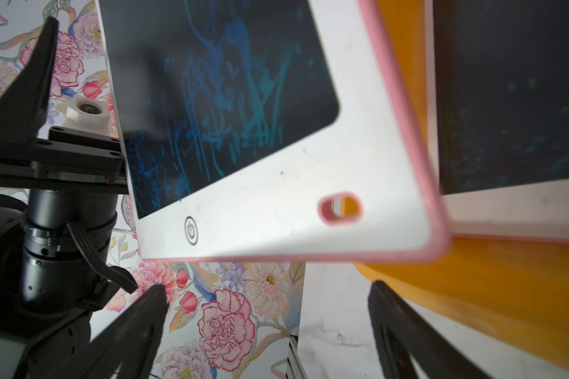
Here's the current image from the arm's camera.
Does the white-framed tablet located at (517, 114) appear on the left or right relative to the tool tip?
right

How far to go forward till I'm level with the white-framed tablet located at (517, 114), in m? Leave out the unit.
0.07

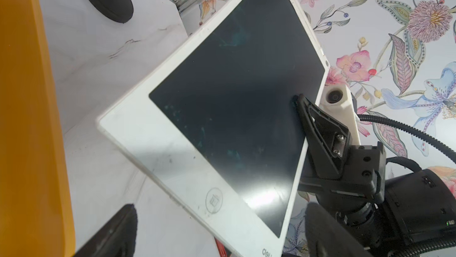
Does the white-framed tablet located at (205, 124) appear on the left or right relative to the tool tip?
left

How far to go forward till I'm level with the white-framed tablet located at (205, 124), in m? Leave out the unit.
0.04

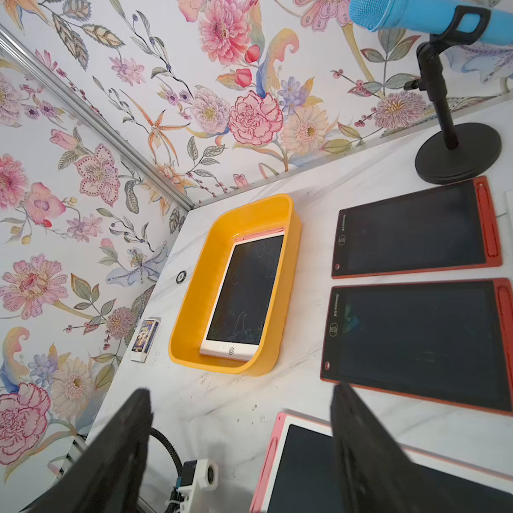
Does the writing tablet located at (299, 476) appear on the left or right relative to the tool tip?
right

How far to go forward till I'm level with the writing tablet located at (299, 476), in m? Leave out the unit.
0.15

